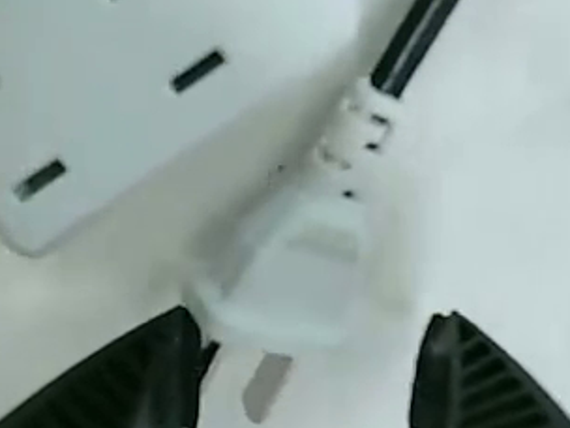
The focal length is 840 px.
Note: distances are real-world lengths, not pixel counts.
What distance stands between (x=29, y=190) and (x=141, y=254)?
0.107ft

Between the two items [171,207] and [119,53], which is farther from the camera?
[171,207]

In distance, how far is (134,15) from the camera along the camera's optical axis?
0.294 ft

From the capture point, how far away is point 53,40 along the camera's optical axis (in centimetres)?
9.0

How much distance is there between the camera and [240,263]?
121mm

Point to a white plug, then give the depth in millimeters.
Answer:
(295, 275), 120 millimeters

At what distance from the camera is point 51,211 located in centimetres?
9.8

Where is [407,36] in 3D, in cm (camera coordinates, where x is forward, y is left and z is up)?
(10.9, -1.6, 2.3)

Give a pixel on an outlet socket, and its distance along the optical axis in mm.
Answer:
(117, 36), 90 mm

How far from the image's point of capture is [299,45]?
9.3 centimetres

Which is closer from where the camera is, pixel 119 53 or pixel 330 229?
pixel 119 53

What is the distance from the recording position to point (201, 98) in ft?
0.310

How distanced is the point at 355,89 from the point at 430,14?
1.4 centimetres

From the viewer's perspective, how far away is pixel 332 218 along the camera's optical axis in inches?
4.65

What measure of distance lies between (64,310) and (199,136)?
0.050 meters

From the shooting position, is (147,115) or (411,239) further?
(411,239)

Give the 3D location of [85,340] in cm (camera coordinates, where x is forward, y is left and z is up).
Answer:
(13.5, 3.2, -2.0)

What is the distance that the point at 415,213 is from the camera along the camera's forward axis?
0.126 metres

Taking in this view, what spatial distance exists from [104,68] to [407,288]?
62mm
